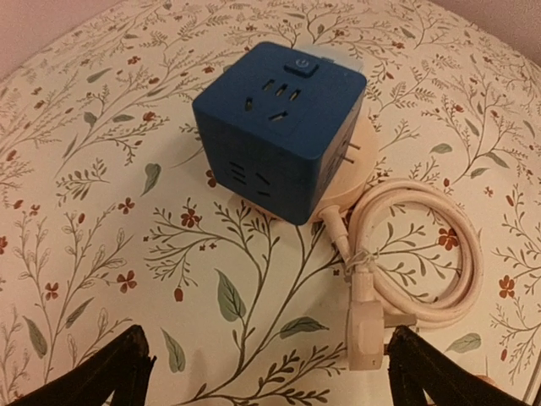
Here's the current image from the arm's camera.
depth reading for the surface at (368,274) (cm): 13.9
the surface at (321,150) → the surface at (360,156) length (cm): 8.3
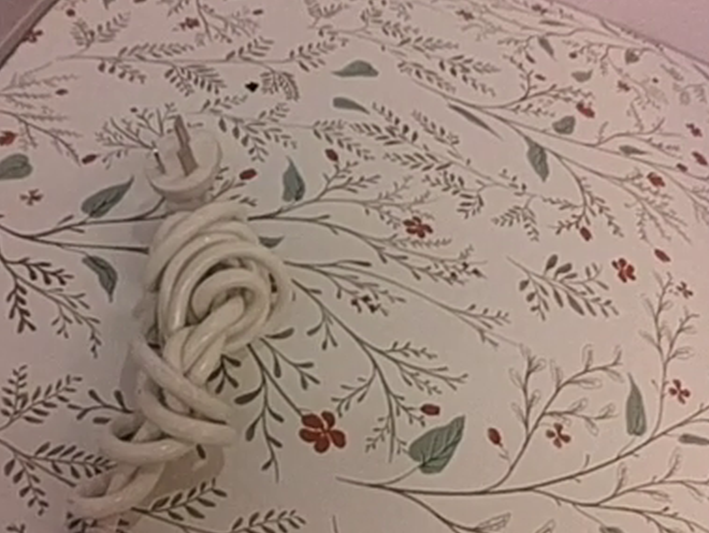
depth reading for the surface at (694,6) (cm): 52.7
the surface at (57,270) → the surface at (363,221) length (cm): 15.3
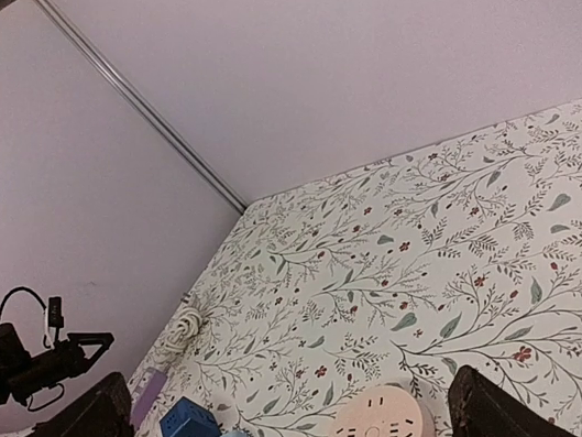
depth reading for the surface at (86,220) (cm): 83.1
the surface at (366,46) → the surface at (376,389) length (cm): 48.5
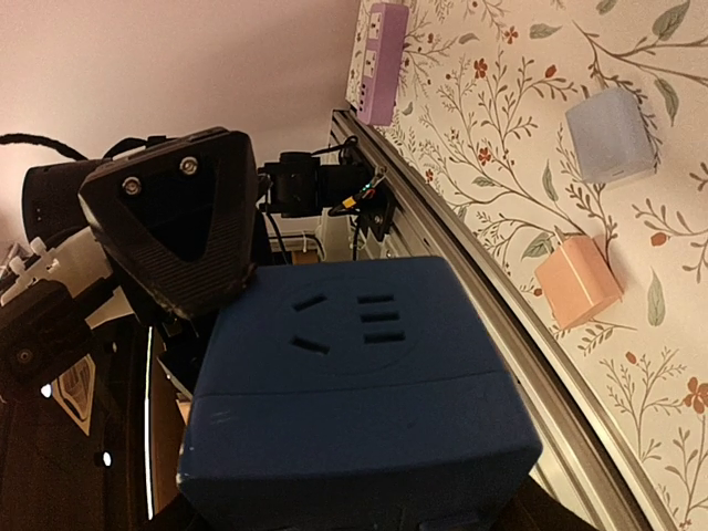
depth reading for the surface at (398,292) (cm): 8.1
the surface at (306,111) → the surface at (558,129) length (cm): 53.0
